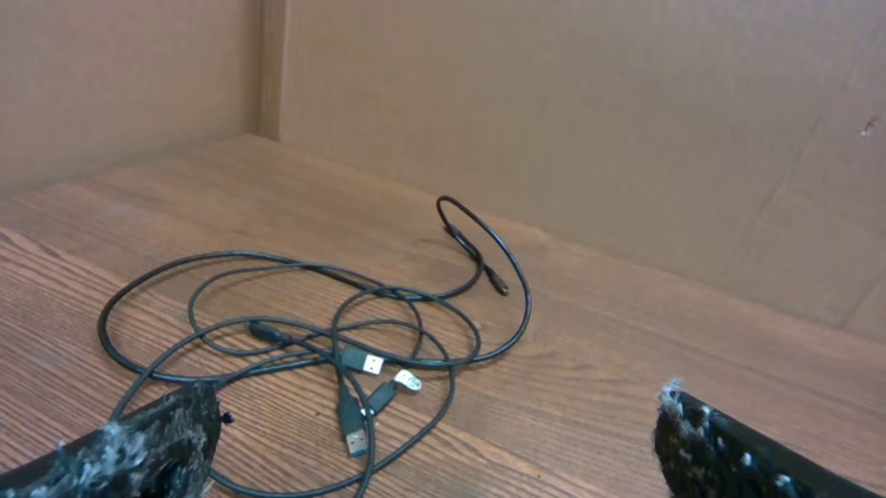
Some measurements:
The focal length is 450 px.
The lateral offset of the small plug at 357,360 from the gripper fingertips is 0.063 m left.
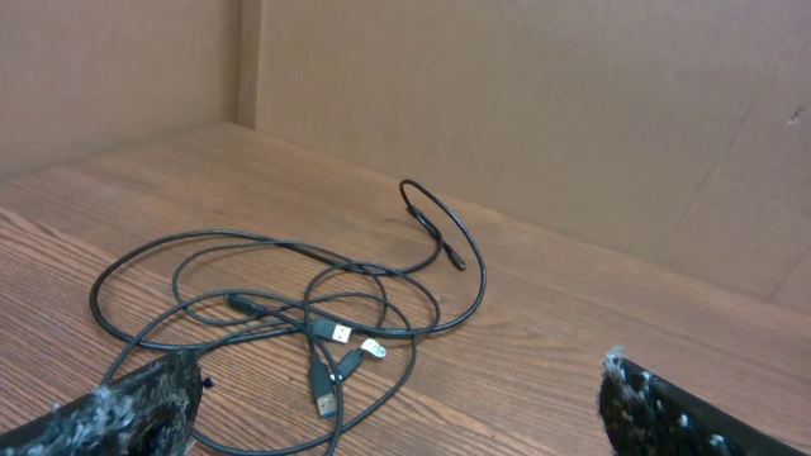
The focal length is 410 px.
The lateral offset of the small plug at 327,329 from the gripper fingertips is 0.063 m left.
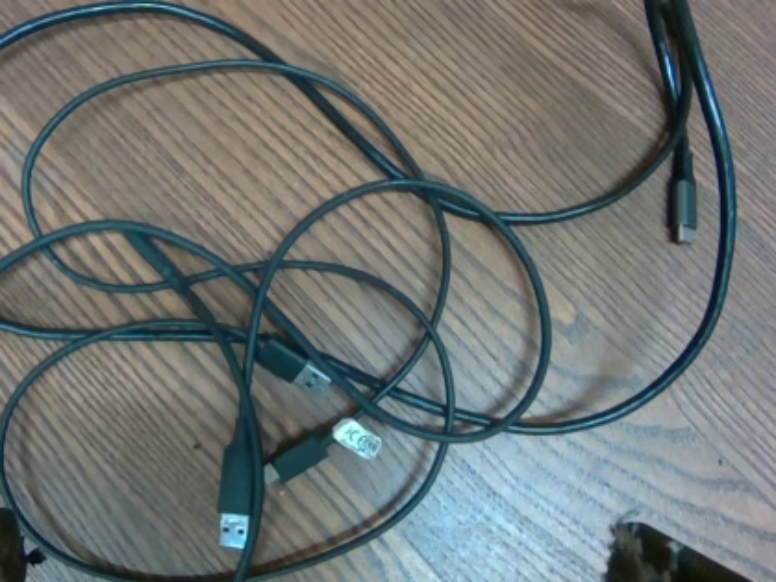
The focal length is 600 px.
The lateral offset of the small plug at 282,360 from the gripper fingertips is 0.016 m left.
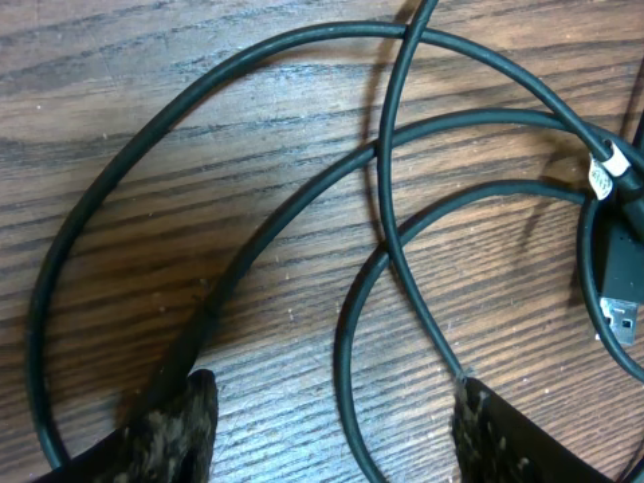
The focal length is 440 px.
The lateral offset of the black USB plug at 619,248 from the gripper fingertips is 0.086 m right.
